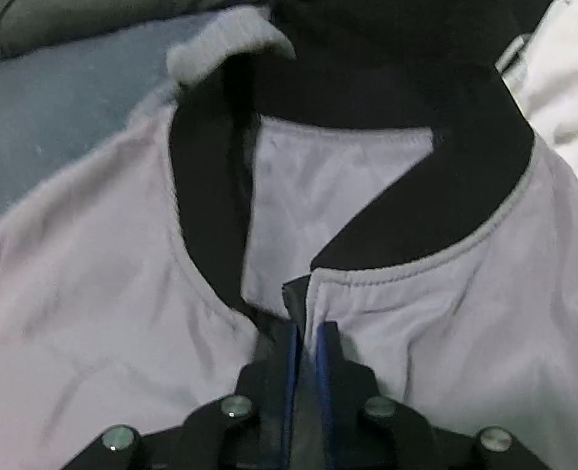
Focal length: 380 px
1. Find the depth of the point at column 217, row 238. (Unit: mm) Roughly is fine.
~121 millimeters
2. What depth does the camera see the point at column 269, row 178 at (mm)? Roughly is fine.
~130 millimeters
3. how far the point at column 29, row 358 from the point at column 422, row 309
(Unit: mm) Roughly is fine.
~143 millimeters
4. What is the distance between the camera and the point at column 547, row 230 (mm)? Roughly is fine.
~113 millimeters
